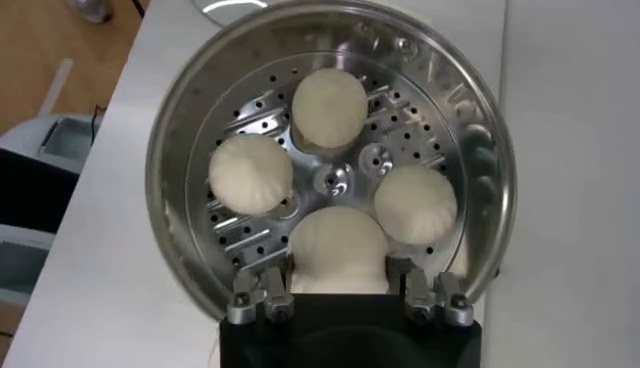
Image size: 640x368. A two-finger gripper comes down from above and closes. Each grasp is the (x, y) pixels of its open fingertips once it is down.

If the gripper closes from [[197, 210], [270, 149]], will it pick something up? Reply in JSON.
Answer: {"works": false, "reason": "finger_hits_object"}

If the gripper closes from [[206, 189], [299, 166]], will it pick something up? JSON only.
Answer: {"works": true}

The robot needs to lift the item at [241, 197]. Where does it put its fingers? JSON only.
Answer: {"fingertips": [[213, 205], [293, 150]]}

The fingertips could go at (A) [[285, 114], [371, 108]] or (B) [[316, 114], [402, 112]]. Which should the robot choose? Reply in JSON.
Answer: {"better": "A", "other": "finger_hits_object"}

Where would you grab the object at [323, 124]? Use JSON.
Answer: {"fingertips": [[284, 106], [373, 121]]}

